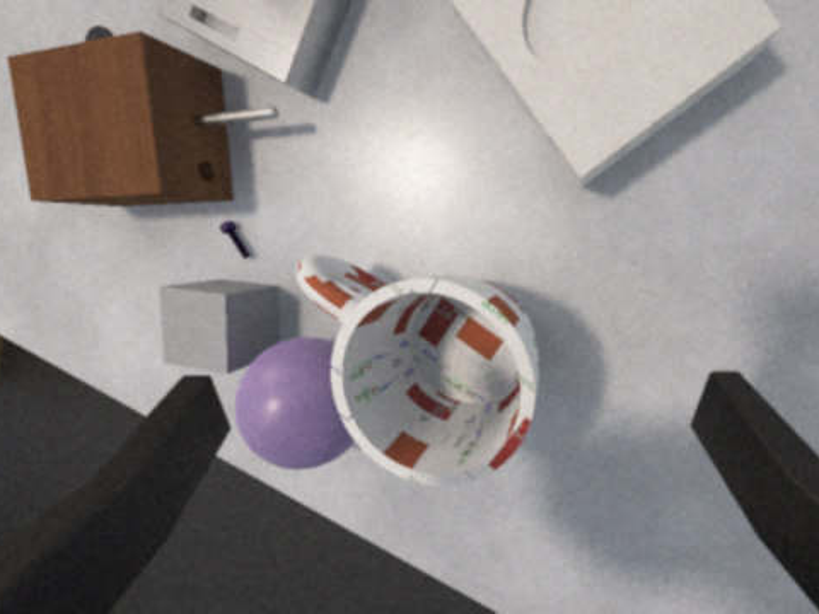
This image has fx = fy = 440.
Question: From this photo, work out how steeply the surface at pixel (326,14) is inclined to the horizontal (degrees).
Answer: ~90 degrees

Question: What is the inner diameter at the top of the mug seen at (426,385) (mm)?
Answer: ~62 millimetres

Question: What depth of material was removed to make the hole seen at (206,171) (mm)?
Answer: ~6 millimetres

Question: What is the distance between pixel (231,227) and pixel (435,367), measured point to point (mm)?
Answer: ~124 millimetres

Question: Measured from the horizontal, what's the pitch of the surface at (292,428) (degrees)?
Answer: ~24 degrees

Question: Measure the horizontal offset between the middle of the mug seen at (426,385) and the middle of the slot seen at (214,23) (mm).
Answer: ~174 millimetres

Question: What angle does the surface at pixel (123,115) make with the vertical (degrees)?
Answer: ~90 degrees

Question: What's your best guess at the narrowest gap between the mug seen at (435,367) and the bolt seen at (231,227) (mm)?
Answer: ~58 millimetres

